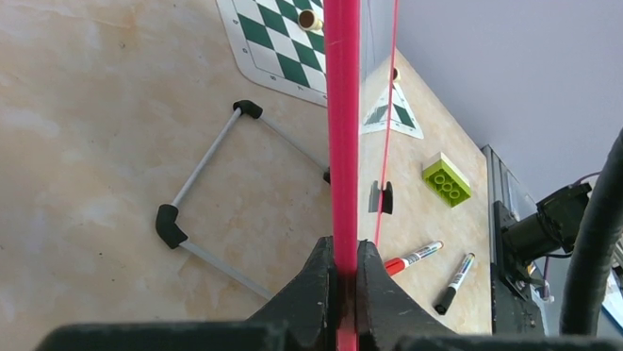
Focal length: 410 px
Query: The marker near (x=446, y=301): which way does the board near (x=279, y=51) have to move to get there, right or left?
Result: Right.
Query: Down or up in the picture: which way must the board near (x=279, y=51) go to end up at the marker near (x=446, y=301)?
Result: Down.
